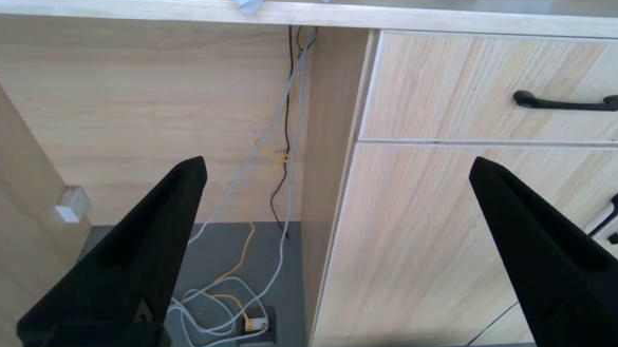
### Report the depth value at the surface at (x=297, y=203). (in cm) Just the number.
117.0

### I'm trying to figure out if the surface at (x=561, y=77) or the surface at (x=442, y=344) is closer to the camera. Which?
surface at (x=561, y=77)

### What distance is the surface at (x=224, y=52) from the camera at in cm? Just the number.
81.0

